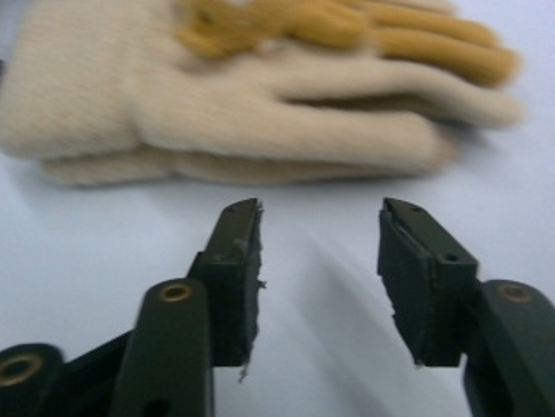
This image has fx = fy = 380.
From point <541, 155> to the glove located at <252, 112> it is 13 cm.
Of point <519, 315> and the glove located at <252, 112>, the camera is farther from the glove located at <252, 112>.
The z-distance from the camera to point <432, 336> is 7 cm.
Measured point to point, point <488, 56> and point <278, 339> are 14 cm apart.
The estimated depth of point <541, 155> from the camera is 16 cm.
